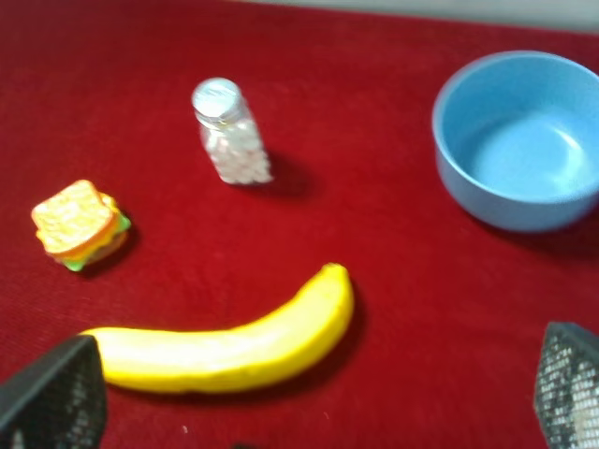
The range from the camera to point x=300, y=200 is 0.415 m.
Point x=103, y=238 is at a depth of 0.401 m.
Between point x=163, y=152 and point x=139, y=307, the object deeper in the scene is point x=163, y=152.
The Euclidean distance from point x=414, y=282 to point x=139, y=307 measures 0.189 m.
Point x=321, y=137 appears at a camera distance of 0.440 m.
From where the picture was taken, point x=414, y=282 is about 0.371 m away.
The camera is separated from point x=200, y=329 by 0.379 m.
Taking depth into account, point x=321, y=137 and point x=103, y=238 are 0.178 m apart.
